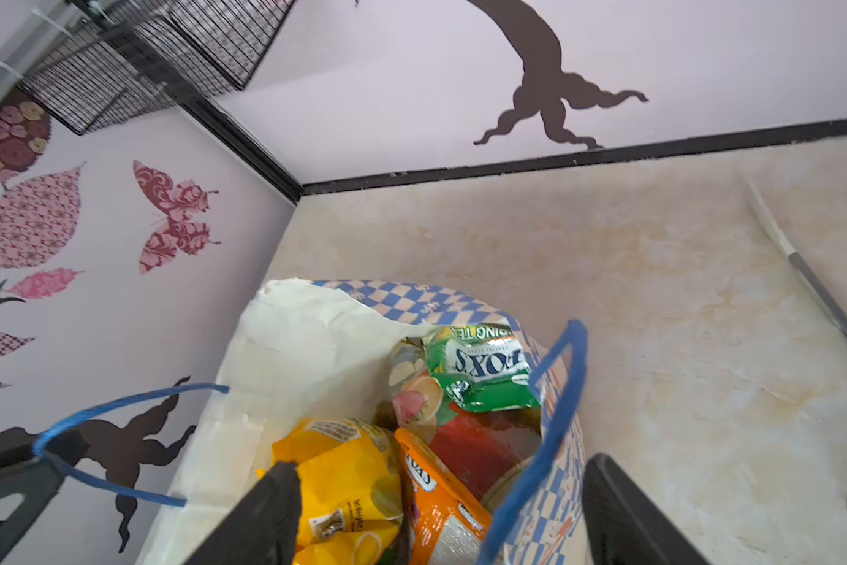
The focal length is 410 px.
Q: Which of the green packet @ column 478, row 365 or the yellow packet @ column 343, row 455 survives longer if the picture is cropped downward from its top?
A: the yellow packet
Q: A guess about which side of the green packet @ column 478, row 365 the yellow packet @ column 343, row 455 is on turned out correct. Which side was guessed, right or left?
A: left
Q: If I put my fingers on the right side of the green packet @ column 478, row 365, from the camera's view, are they between the green packet @ column 478, row 365 and the yellow packet @ column 343, row 455?
A: no
